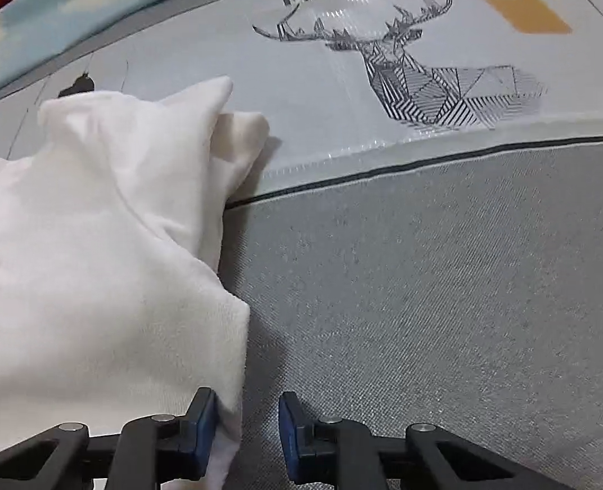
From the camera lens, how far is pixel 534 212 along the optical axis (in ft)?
0.633

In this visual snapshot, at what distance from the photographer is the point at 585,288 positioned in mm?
166

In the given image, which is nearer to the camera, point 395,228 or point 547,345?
point 547,345

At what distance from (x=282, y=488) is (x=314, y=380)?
0.154ft

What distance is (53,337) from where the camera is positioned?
6.28 inches

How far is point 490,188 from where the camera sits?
206 mm

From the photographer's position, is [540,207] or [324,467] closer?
[324,467]

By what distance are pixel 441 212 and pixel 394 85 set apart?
10.9 centimetres

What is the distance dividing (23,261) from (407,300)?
0.199 meters

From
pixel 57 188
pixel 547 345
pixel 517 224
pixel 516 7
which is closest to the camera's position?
pixel 547 345

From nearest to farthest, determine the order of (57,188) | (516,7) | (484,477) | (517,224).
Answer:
(484,477) → (517,224) → (57,188) → (516,7)

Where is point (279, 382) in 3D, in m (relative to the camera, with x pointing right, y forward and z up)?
(-0.009, 0.173, -0.058)

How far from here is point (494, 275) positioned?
180 mm

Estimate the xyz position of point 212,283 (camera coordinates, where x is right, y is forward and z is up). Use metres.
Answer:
(-0.032, 0.150, -0.014)

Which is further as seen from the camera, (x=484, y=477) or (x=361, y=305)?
(x=361, y=305)

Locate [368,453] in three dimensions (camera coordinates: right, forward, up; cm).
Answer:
(1.5, 7.9, -4.2)

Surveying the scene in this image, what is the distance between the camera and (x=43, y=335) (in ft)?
0.528

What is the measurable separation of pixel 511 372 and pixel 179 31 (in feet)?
1.359

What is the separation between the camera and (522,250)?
18.4 centimetres

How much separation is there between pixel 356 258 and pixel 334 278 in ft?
0.047

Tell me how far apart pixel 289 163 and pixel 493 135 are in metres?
0.122

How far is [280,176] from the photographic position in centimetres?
23.7

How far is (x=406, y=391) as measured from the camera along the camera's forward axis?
6.32 inches
